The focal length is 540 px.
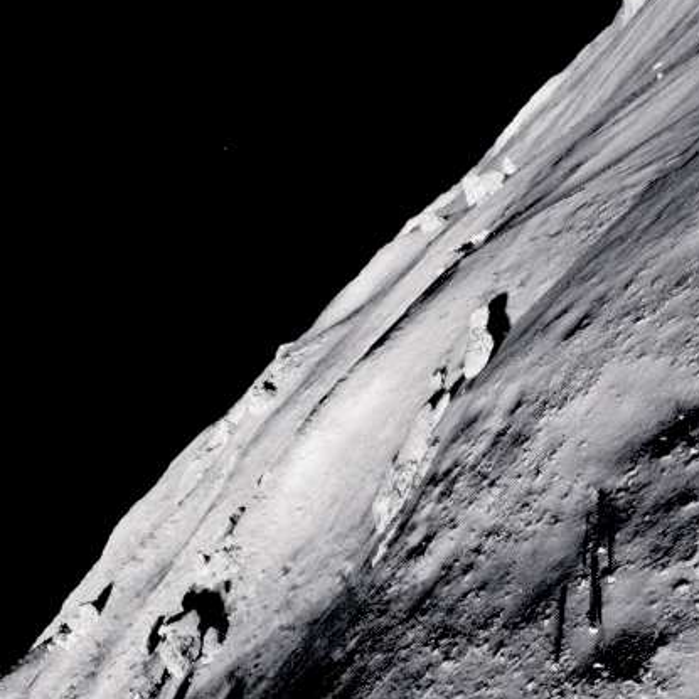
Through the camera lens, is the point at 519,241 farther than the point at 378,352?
No

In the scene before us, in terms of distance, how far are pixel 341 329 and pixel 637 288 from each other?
2169 inches

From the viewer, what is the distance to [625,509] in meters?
4.60

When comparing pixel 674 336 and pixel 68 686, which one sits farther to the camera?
pixel 68 686

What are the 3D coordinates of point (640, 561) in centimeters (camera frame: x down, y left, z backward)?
(150, -206, -404)

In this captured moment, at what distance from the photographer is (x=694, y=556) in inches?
144

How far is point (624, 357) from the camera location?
5.97 meters

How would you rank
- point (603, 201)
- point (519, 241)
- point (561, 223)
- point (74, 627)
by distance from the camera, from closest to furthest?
point (603, 201), point (561, 223), point (519, 241), point (74, 627)

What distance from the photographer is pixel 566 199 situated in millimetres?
13495

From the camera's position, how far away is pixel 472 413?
8.66m

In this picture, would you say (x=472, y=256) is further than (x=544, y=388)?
Yes

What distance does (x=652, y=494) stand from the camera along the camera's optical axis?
14.6 feet

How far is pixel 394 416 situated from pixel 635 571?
33.7ft

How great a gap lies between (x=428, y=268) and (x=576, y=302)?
82.6 feet

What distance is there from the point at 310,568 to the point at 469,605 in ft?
30.5

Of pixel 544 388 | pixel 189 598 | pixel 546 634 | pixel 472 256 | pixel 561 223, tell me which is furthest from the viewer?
pixel 189 598

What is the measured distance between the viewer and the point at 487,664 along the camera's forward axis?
4671 millimetres

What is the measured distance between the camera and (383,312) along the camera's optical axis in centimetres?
3671

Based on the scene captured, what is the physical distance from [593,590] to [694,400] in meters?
1.79

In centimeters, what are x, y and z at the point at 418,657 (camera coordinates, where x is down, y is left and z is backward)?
(314, -69, -571)

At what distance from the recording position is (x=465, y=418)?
878 cm

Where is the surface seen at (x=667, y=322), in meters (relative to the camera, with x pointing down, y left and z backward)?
(-0.29, -3.27, -5.76)

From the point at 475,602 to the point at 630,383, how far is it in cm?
267
